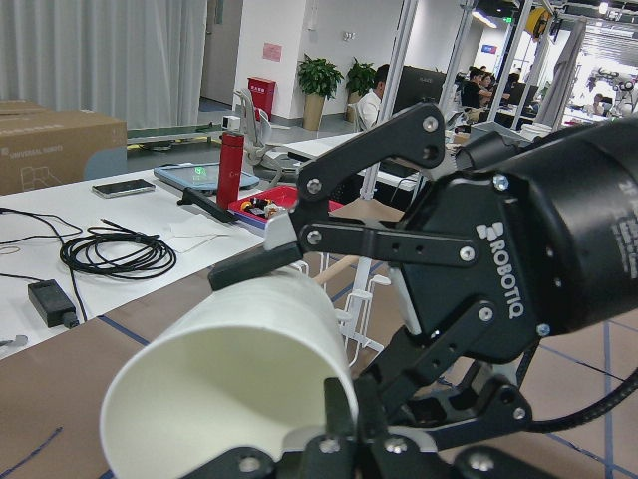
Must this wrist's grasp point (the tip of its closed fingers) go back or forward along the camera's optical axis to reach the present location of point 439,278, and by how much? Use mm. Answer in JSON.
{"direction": "forward", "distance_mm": 20}

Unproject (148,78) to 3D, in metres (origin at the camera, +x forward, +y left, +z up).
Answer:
(4.101, 1.539, 1.447)

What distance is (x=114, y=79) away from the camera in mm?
3842

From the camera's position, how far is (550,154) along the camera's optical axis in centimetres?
17.6

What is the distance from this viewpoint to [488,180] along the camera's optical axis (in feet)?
0.583

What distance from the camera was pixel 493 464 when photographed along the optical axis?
4.07 inches

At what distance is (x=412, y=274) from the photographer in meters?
0.179

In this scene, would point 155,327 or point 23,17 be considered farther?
point 23,17

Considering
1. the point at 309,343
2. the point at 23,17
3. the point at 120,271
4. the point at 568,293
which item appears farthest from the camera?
the point at 23,17

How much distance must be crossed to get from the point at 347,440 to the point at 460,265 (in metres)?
0.084

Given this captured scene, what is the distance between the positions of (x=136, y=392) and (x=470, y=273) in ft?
0.422

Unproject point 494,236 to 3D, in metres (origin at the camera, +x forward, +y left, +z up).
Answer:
(0.179, -0.067, 0.002)

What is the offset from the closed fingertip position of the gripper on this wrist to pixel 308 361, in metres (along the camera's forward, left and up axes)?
(0.049, 0.018, 0.003)

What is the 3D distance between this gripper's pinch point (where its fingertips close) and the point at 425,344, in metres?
0.042

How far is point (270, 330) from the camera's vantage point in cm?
14.2

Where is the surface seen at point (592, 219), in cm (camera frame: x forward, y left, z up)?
(15.9, -9.3, 0.8)

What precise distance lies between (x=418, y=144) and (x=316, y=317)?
0.244ft

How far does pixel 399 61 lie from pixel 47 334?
106.9 centimetres

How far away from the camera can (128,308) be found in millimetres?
736

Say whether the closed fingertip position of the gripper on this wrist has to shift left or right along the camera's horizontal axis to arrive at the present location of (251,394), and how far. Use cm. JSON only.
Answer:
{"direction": "left", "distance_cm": 4.3}

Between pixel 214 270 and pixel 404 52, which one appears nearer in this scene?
pixel 214 270

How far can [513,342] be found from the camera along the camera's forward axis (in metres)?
0.187

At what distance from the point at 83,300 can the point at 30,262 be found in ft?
0.594

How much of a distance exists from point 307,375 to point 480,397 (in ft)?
0.247

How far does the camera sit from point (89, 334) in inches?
26.13

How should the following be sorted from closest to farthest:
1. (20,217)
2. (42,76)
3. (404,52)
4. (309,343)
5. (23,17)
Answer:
1. (309,343)
2. (20,217)
3. (404,52)
4. (23,17)
5. (42,76)

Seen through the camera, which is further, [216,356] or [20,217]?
[20,217]
